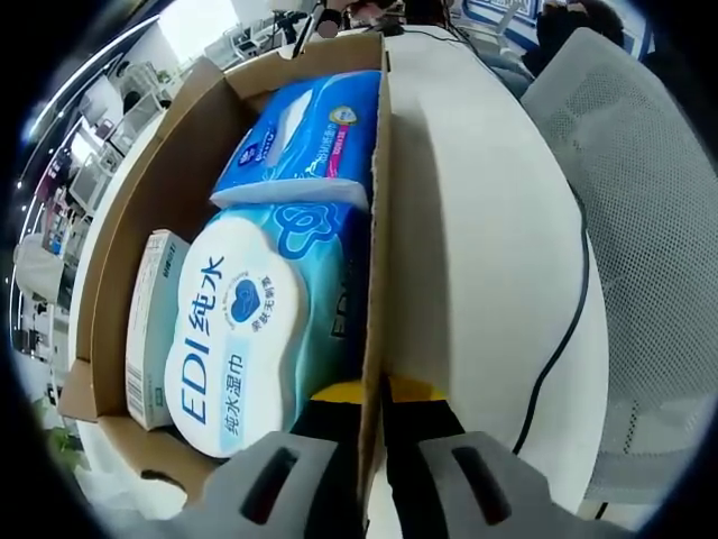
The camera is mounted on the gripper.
Out of the surface at <515, 163> and the surface at <340, 140>, which is closer in?
the surface at <340, 140>

Estimate the camera's range to the surface at <227, 405>. Measure in centimeters.
roughly 6.7 cm

What is the Euclidean distance between the surface at <227, 405> and the surface at <340, 140>, in centimeters?
roughly 12.9 cm

how about the surface at <553, 253>, is it farther than 6 cm from the camera
yes

Let me know the depth of the surface at <331, 144>. Measure in centimeters.
roughly 10.5 cm

